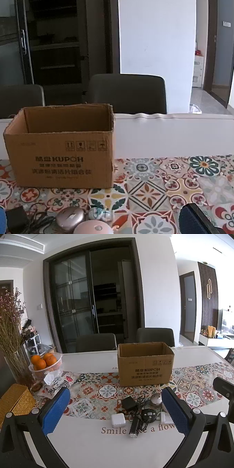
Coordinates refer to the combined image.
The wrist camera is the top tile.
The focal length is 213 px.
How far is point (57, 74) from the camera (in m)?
3.304
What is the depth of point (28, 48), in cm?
155.3
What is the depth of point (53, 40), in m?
3.018
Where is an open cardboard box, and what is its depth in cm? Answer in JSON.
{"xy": [62, 147], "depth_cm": 41.6}
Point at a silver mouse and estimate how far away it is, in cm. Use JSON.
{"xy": [70, 218], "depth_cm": 38.1}
